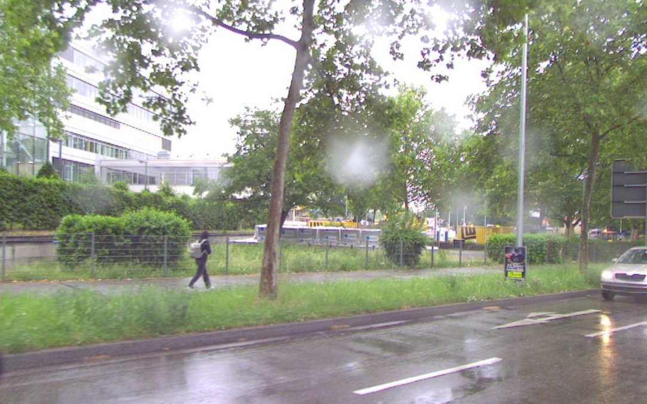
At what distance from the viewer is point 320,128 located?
1410cm

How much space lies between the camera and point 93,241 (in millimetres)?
16729

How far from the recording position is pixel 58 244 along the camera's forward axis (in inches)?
714

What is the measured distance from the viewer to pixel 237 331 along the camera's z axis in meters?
8.57

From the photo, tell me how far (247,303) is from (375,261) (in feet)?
54.2

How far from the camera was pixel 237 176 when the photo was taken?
1193 inches

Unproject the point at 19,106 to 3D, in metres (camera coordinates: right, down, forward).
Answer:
(-15.82, -4.81, 29.59)

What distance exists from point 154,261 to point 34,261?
12.4 ft

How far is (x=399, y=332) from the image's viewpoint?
958 centimetres

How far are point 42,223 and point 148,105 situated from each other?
11.5 meters

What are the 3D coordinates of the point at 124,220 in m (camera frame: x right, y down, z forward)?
(-6.59, 0.57, 19.02)

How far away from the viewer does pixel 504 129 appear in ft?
72.9

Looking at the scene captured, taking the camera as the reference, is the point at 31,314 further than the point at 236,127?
No

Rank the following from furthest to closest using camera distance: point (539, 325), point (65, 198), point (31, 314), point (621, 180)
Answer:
point (621, 180) > point (65, 198) > point (539, 325) > point (31, 314)

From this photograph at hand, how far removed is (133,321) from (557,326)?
23.7 ft

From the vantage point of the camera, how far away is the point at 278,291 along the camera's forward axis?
11.9 meters

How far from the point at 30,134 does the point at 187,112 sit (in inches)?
2259

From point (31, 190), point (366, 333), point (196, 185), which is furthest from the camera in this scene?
point (196, 185)

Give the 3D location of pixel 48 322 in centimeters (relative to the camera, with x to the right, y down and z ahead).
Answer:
(-363, 152, 742)

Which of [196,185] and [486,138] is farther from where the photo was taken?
[196,185]

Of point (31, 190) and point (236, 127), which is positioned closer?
point (31, 190)

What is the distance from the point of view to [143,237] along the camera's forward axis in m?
19.2

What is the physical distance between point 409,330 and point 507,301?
548 cm
